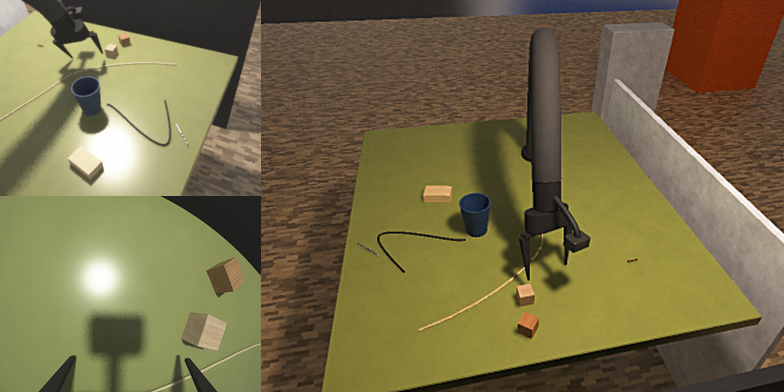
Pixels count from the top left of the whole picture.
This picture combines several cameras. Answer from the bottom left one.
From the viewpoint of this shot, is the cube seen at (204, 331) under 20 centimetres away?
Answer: yes
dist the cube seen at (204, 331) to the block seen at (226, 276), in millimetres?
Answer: I'd say 65 millimetres.
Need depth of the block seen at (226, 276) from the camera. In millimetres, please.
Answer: Roughly 119 millimetres from the viewpoint.
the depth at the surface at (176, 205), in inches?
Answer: 6 inches or so.
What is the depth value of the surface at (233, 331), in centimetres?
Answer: I'd estimate 15 centimetres.
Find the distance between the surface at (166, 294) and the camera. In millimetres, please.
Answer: Close to 135 millimetres.
